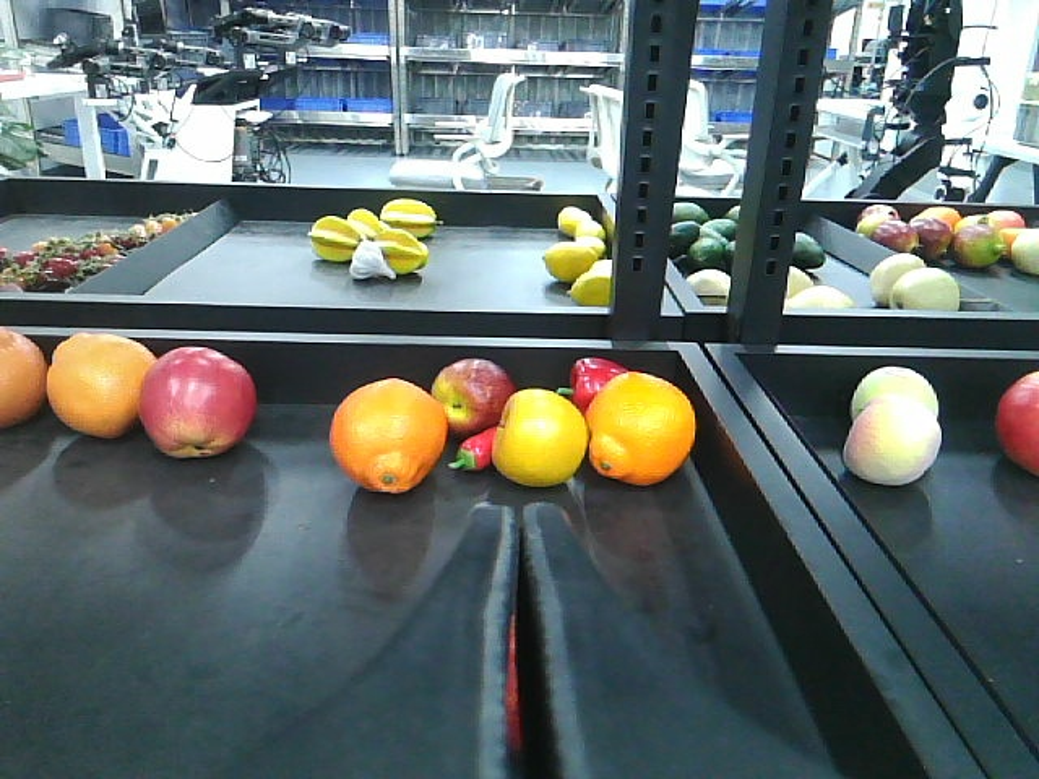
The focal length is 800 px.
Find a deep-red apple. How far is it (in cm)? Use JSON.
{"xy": [197, 393], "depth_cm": 67.8}
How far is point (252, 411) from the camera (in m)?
0.725
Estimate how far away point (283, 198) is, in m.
1.543
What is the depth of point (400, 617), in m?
0.529
